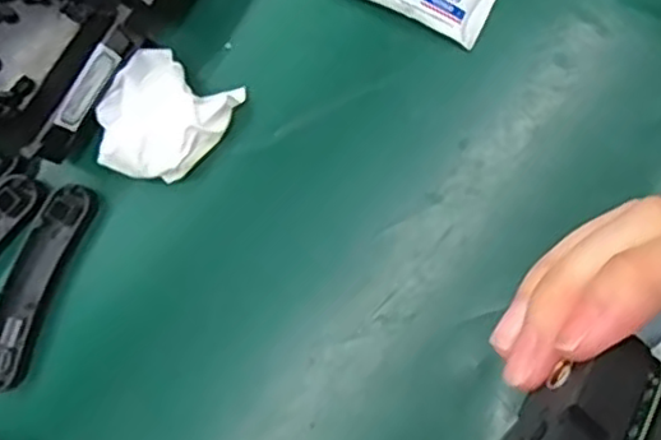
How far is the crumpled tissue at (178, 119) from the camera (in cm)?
45.9
